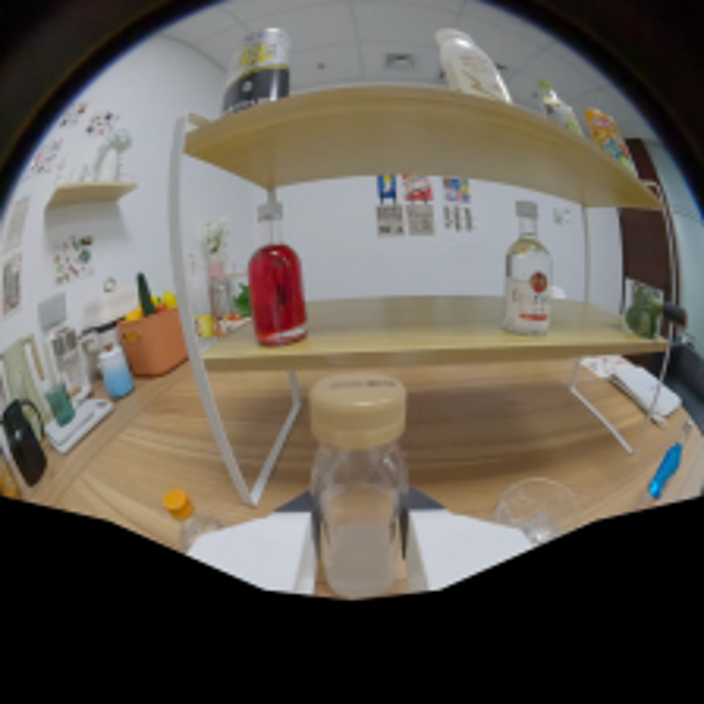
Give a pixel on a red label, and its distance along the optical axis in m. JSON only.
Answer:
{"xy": [539, 281], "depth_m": 0.150}

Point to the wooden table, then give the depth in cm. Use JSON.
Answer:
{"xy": [473, 432], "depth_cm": 31.8}

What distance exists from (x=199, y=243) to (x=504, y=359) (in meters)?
1.520

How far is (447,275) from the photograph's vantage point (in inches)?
73.77

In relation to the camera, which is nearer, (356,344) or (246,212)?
(356,344)

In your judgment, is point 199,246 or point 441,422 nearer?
point 441,422

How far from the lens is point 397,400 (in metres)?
0.088

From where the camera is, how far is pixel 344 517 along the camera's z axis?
0.092 metres

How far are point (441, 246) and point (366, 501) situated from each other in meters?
2.010

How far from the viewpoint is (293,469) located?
283mm

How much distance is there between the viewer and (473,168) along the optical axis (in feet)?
0.758

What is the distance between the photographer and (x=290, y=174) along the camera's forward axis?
0.253m

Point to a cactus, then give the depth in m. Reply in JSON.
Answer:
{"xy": [146, 293], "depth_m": 0.484}

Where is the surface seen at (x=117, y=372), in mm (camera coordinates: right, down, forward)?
(-518, 41, 436)

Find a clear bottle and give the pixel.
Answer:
[359,501]

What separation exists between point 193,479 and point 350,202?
6.366ft

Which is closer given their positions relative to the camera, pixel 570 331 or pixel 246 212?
pixel 570 331

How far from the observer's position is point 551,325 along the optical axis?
19.1cm

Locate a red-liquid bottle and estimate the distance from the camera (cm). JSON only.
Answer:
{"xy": [278, 290], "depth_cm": 17.1}

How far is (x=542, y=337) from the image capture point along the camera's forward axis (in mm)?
162

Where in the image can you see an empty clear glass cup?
(535, 507)

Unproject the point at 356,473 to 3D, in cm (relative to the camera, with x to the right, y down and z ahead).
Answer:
(0.2, 4.1, 8.9)

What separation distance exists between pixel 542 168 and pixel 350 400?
0.978 feet
